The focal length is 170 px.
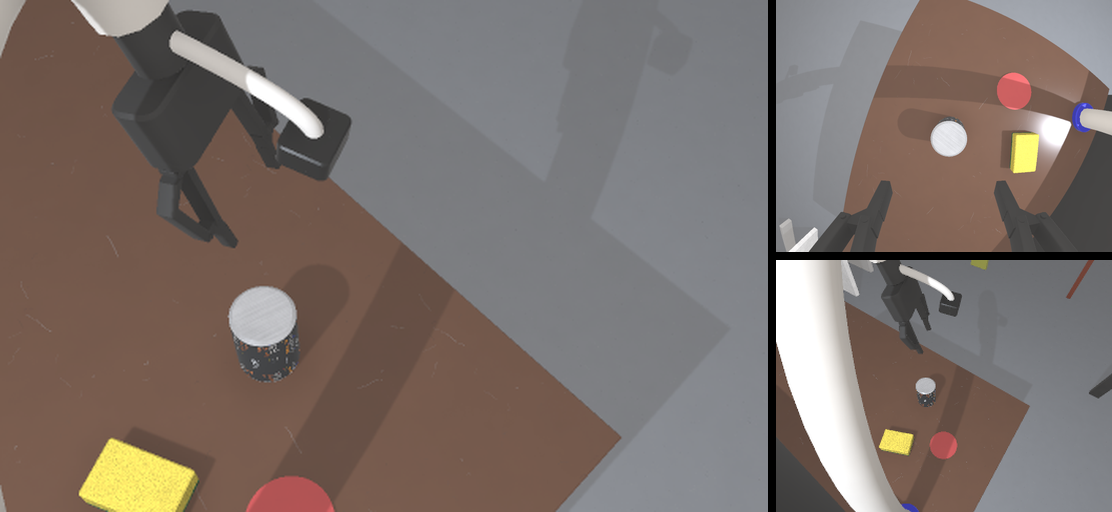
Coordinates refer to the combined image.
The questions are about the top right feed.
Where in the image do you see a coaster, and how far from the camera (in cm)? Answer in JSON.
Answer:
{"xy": [1014, 91], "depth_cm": 42.5}

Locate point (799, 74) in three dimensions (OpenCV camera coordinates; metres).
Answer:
(-1.345, -0.476, 1.176)

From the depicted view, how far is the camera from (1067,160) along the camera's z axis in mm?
443

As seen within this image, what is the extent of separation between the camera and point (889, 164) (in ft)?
1.577

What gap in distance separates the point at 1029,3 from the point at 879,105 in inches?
51.52

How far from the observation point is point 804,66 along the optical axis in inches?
45.78

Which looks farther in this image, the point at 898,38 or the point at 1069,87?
the point at 898,38

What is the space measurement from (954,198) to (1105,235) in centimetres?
47.9

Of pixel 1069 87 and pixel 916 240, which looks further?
pixel 916 240

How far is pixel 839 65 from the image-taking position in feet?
3.746

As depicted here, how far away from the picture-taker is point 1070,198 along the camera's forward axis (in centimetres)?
48.1

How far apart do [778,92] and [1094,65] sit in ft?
9.860

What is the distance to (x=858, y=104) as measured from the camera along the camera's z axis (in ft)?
3.848

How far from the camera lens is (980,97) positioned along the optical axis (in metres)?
0.438

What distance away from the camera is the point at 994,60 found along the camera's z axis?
422 millimetres

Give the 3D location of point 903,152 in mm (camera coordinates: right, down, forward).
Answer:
(-113, 75, 473)

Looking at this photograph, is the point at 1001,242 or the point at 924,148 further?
the point at 1001,242

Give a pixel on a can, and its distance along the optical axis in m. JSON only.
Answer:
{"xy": [949, 137], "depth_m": 0.346}

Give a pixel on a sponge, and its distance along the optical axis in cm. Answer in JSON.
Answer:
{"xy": [1024, 151], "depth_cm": 41.2}

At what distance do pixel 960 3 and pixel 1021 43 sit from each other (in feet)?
0.677
